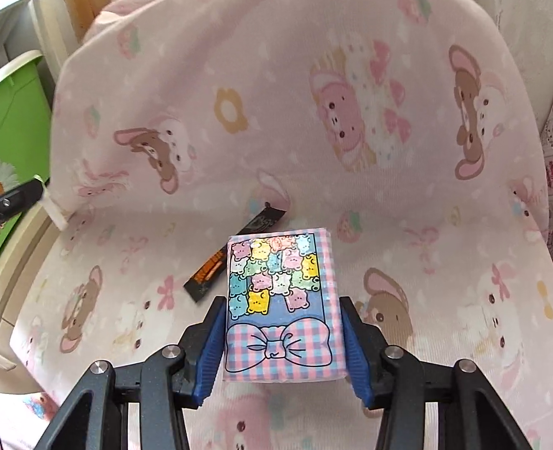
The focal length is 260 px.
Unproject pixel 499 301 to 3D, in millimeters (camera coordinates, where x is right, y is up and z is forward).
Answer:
(164, -54, 129)

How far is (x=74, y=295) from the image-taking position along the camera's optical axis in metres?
0.20

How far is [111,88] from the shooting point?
0.16 m

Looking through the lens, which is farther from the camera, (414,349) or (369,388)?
(414,349)

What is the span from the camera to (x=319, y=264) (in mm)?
114

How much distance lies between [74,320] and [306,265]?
23.5 cm

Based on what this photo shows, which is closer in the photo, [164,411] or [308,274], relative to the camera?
[164,411]

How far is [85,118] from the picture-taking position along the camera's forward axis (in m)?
0.17

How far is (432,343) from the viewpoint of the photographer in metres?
0.13

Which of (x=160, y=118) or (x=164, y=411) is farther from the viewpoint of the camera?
(x=160, y=118)

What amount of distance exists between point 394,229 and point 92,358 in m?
0.28

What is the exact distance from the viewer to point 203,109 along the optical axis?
17.0 cm

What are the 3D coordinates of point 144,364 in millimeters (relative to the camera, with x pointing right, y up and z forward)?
(-43, -44, 66)

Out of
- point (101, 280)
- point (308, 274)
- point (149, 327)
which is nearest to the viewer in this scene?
point (308, 274)

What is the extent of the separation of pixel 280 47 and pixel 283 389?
20.4cm

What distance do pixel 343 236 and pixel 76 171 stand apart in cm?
27.1

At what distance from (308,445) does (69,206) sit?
337 millimetres

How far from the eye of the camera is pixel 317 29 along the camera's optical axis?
116 mm

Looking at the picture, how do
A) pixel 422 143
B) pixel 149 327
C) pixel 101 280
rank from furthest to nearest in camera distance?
pixel 101 280, pixel 149 327, pixel 422 143

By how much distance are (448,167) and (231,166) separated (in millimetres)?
168

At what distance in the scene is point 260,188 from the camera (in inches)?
8.45

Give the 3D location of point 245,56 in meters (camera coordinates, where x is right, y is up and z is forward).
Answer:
(-0.020, 0.106, 0.135)

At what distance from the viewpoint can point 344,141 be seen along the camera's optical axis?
0.543 feet
